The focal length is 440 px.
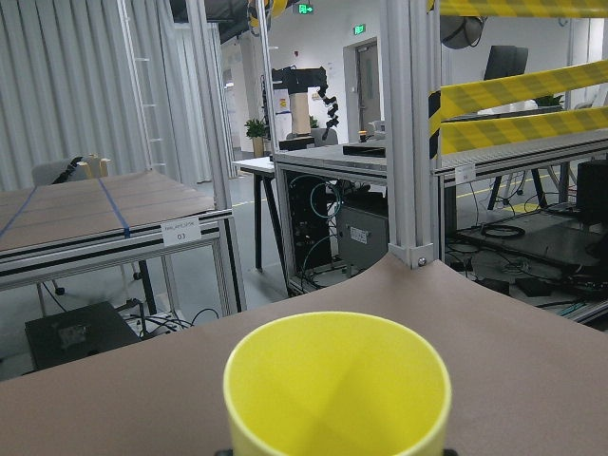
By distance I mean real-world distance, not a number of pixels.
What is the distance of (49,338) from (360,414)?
1.634 meters

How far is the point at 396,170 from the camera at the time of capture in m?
0.432

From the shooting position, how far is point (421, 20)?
39.8 cm

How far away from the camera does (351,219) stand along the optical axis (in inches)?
88.33

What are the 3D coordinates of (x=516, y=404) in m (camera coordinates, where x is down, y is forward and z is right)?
(0.101, 0.255, 0.123)

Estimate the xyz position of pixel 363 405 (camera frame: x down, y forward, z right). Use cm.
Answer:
(7.2, 18.0, 2.4)

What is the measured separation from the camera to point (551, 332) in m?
0.325

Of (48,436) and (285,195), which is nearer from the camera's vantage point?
(48,436)

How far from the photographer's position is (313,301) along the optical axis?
0.413m

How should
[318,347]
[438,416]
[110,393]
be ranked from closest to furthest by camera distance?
1. [438,416]
2. [318,347]
3. [110,393]

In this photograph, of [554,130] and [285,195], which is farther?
[285,195]

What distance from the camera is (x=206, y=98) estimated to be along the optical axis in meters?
0.949

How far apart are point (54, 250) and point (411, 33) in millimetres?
784

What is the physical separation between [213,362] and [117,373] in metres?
0.071

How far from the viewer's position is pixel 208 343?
0.358 metres

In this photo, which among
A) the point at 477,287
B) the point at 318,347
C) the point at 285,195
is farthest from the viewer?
the point at 285,195

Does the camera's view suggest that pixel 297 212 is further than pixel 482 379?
Yes

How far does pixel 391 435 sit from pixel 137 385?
20.9 cm

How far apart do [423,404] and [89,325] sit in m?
1.685

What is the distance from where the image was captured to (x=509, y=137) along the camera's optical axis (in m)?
1.461

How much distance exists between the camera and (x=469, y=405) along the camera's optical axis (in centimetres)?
25.8

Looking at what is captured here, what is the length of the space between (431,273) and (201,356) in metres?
0.235

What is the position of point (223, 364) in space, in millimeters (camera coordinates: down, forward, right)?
(100, 328, -60)
